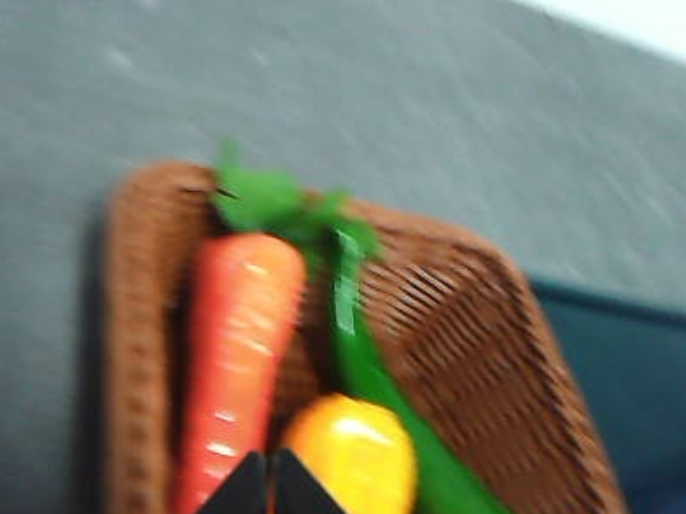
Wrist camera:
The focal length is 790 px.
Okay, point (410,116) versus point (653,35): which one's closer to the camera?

Point (410,116).

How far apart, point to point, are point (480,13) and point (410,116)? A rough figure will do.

24 cm.

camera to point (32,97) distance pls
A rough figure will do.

40 cm.

